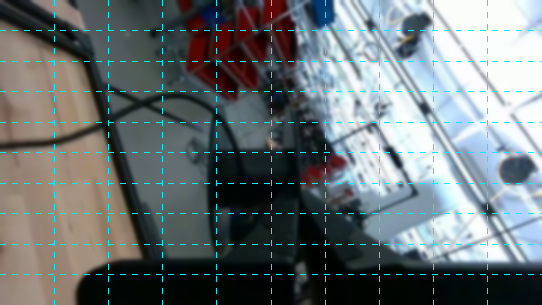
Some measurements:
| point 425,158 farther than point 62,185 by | 3.37 m |
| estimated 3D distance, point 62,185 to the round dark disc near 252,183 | 0.47 m |
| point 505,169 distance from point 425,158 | 0.88 m |
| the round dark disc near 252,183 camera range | 0.12 m |
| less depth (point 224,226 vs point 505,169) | point 224,226 |
